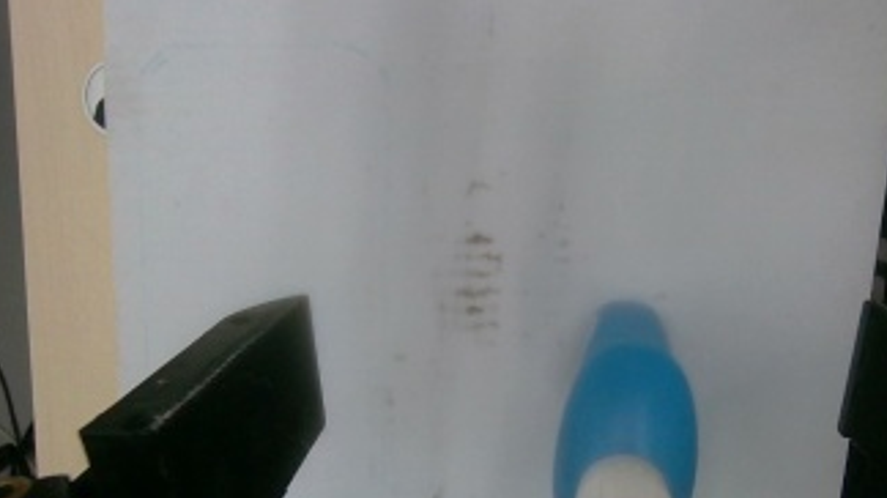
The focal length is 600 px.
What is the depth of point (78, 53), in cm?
42.7
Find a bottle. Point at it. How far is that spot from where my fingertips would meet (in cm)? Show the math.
Where the fingertips would meet: at (571, 343), depth ≈ 11.4 cm
Bottle: at (625, 430), depth ≈ 20.8 cm
Forward = object depth - fingertip depth = 20.8 - 11.4 = 9.4 cm
Right of the fingertips ≈ 2.7 cm
Down from the fingertips ≈ 3.7 cm
Straight-line distance = √(forward² + right² + down²) = √(9.4² + 2.7² + 3.7²) = 10.5 cm
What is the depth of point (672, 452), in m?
0.21
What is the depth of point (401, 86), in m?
0.37
